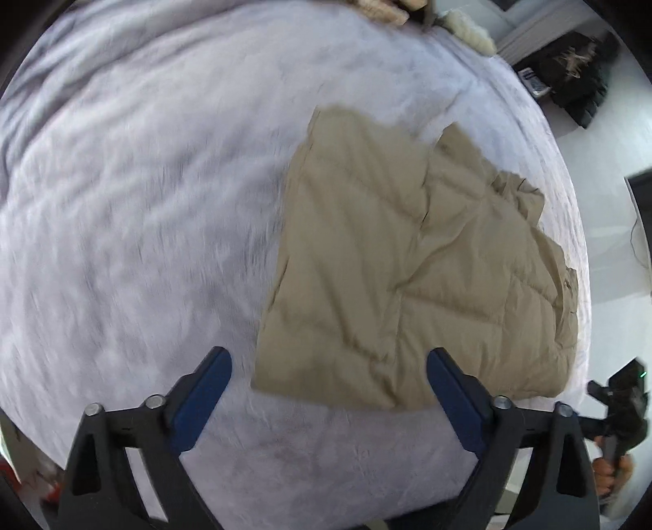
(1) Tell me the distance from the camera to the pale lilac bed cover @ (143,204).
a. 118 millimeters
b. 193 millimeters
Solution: b. 193 millimeters
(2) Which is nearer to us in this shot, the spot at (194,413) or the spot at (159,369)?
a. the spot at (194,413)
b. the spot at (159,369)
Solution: a. the spot at (194,413)
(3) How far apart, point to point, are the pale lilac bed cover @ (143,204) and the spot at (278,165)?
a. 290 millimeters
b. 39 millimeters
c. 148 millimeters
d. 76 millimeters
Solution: c. 148 millimeters
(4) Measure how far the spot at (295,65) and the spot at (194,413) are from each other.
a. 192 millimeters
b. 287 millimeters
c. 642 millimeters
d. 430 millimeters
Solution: d. 430 millimeters
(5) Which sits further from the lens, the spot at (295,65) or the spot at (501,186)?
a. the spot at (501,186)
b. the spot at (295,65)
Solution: a. the spot at (501,186)
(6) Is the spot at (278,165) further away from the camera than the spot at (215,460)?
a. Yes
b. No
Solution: a. Yes
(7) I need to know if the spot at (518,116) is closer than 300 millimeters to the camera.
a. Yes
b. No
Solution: b. No
